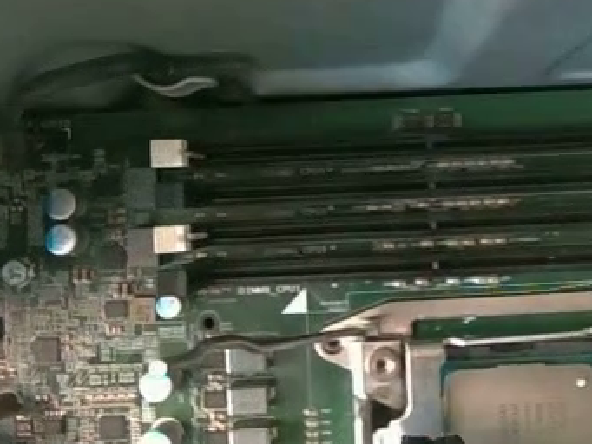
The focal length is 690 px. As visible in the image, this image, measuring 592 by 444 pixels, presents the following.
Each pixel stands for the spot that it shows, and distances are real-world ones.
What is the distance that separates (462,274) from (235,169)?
6.5 centimetres

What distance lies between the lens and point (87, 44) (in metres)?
0.136

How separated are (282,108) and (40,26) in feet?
0.232

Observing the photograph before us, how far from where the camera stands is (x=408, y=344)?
0.562 ft

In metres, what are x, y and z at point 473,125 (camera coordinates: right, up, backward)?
(0.046, 0.025, -0.174)

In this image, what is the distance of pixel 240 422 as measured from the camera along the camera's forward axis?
0.591 ft

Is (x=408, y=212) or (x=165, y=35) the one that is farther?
(x=408, y=212)

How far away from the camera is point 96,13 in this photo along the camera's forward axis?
0.383ft

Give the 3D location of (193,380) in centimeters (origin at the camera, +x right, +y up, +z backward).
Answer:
(-2.6, -4.1, -18.6)

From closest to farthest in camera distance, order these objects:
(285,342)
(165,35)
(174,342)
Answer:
(165,35) → (285,342) → (174,342)

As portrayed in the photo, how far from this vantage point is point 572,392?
16.6 cm

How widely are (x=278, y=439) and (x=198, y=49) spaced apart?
0.102 meters

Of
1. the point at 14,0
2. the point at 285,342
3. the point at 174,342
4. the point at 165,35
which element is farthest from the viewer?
the point at 174,342

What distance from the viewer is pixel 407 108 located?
177 millimetres

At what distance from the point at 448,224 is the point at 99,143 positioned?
9.4 centimetres

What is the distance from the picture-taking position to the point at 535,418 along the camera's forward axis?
0.167 m

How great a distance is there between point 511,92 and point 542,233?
38 mm

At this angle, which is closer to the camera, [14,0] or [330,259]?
[14,0]

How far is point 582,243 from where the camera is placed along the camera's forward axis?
0.559 feet

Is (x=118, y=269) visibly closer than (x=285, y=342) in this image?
No

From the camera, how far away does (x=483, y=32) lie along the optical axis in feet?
0.410

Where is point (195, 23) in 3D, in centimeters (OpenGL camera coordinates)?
(-1.8, 3.7, -12.7)

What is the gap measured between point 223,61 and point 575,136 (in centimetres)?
9.1
